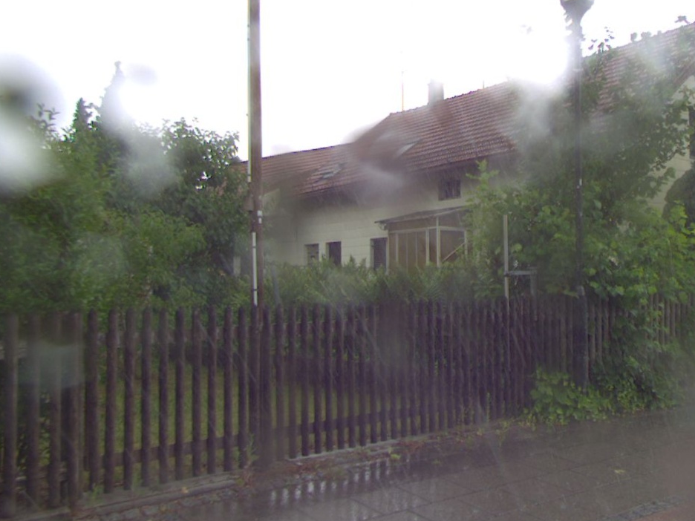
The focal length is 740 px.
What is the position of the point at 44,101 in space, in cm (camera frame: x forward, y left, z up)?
(406, 162, 83)

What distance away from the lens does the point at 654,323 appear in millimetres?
6839

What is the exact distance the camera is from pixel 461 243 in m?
8.01

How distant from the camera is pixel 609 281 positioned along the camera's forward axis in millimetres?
6893

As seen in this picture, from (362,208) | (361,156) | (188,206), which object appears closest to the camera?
(188,206)

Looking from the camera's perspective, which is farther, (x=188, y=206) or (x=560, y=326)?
(x=188, y=206)

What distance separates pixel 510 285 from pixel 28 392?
16.0 feet

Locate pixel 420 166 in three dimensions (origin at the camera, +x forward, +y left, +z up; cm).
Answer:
(1962, -199, 241)

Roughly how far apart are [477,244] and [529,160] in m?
1.02

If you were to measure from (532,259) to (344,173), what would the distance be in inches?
652

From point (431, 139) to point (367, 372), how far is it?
14605mm

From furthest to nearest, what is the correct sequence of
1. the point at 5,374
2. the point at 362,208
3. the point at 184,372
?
the point at 362,208 → the point at 184,372 → the point at 5,374

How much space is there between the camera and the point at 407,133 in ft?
78.9

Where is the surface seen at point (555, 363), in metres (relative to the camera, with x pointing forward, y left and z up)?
(6.63, -1.90, -0.90)

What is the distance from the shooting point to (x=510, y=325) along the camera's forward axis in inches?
245

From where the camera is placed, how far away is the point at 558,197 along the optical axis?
819 centimetres

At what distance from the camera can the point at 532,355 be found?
639 cm

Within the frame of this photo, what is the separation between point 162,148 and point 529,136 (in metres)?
6.28

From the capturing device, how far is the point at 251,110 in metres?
8.64

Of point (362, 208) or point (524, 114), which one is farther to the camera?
point (362, 208)

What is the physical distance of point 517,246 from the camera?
7.01 meters

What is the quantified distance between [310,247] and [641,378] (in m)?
19.2

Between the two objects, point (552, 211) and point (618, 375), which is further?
point (552, 211)
